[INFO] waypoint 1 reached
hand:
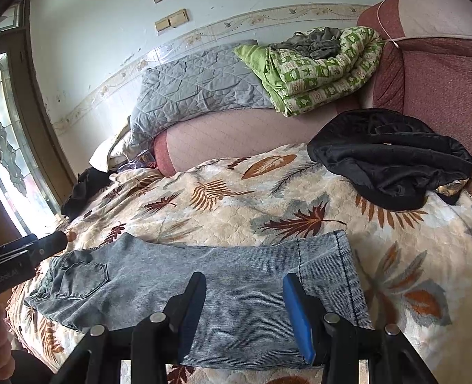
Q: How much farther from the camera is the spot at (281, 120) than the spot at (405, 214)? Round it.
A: From the camera, the spot at (281, 120) is more distant than the spot at (405, 214) by 16 inches.
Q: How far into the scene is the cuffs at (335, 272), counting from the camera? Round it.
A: The cuffs at (335, 272) have a depth from the camera of 8 inches.
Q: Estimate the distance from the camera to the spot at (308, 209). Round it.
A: From where the picture was taken, the spot at (308, 209) is about 14 inches away.
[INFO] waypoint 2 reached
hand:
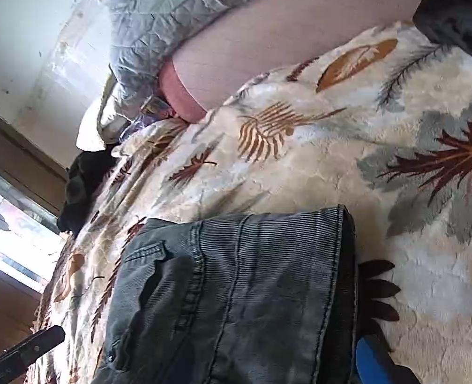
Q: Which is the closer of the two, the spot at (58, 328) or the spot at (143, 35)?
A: Looking at the spot at (58, 328) and the spot at (143, 35), the camera sits closer to the spot at (58, 328).
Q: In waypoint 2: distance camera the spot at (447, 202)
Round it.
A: The spot at (447, 202) sits 6 inches from the camera.
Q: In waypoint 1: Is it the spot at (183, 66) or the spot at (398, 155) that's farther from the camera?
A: Out of the spot at (183, 66) and the spot at (398, 155), the one further from the camera is the spot at (183, 66).
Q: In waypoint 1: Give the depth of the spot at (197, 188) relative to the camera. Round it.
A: The spot at (197, 188) has a depth from the camera of 22 inches.
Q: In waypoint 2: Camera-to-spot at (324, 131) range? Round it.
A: Along the camera's viewing axis, the spot at (324, 131) is 11 inches out.
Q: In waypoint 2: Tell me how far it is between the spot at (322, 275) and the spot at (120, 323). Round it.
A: The distance of the spot at (322, 275) from the spot at (120, 323) is about 7 inches.
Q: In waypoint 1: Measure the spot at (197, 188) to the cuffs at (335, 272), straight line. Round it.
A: Between the spot at (197, 188) and the cuffs at (335, 272), the distance is 16 inches.
